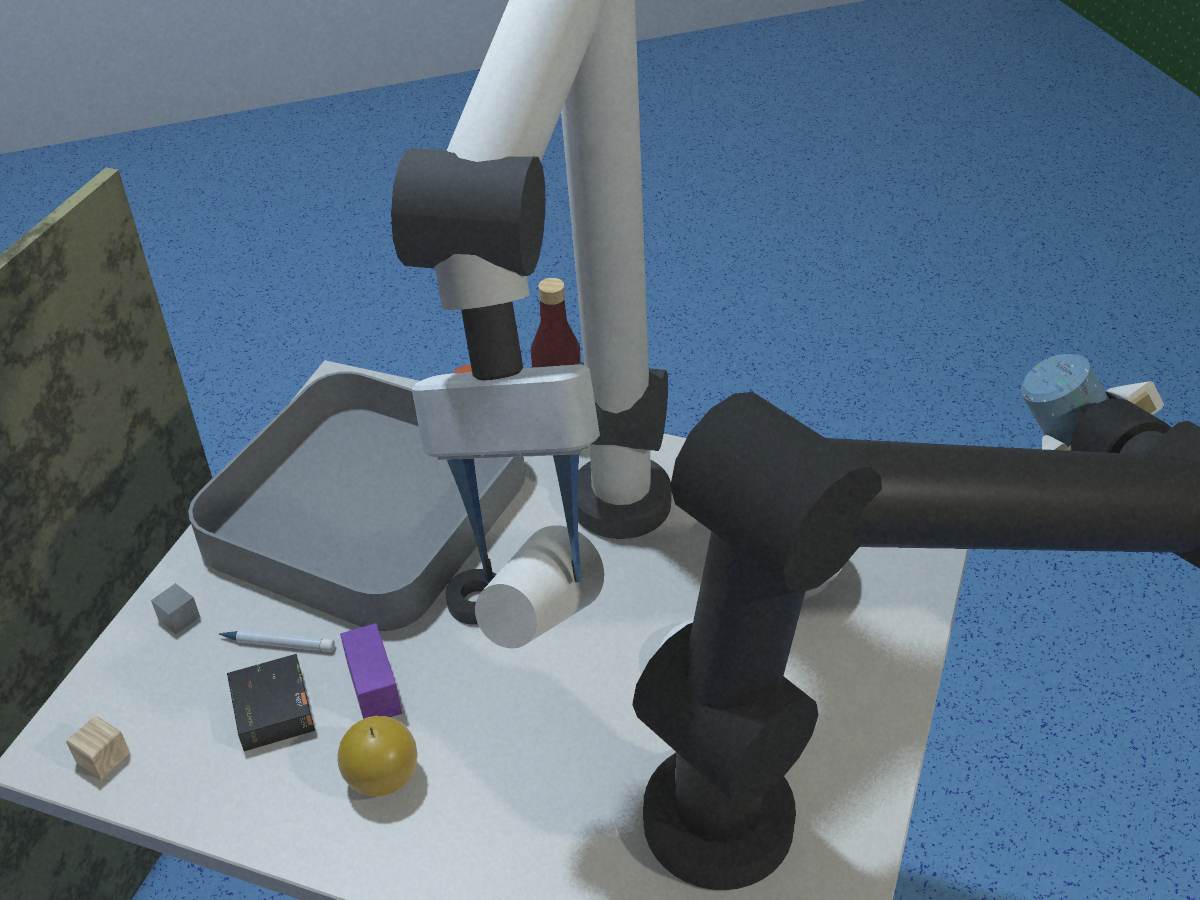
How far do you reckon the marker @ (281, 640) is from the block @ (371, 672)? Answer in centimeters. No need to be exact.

approximately 14 cm

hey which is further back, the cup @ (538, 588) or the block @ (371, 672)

the block

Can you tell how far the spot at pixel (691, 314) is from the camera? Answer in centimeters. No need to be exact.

approximately 330 cm

